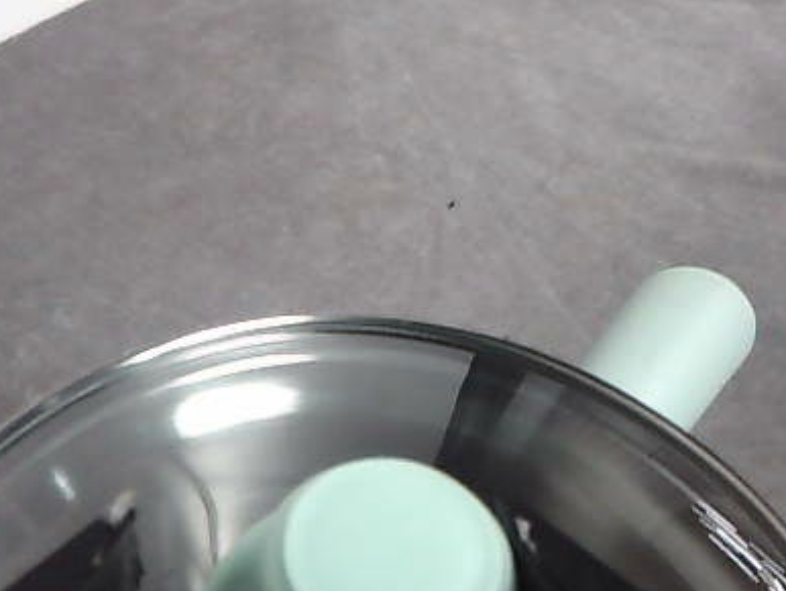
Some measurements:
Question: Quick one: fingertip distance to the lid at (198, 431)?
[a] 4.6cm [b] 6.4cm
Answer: b

